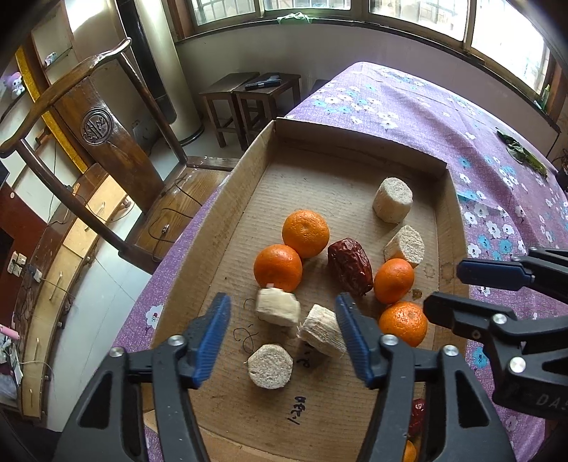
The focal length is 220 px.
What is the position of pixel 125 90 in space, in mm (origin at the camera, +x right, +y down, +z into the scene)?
(-1203, -1134, 1023)

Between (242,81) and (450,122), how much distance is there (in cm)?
122.9

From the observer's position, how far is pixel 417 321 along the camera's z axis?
0.387 ft

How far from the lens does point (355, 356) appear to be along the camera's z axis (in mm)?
78

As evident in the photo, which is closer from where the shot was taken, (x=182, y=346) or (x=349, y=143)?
(x=182, y=346)

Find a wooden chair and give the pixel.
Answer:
(107, 142)

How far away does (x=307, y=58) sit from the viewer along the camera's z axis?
3.313ft

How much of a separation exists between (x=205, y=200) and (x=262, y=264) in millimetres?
503

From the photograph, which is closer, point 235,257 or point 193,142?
point 235,257

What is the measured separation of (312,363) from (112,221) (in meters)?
1.668

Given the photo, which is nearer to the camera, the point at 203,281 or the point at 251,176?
the point at 203,281

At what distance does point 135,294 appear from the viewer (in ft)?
3.187

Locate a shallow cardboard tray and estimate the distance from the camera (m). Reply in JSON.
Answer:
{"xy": [359, 140], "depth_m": 0.205}

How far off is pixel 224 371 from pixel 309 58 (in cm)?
151.5

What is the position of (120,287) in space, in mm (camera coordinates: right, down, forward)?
(-962, 281, 1001)

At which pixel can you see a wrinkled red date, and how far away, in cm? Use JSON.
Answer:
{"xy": [350, 267], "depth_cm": 14.5}

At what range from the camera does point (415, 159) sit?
0.634 feet

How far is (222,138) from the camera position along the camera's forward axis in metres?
1.430

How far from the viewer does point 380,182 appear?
212 mm

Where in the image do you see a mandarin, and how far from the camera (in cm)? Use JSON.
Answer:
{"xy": [403, 323], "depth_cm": 11.8}

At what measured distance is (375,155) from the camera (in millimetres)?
212
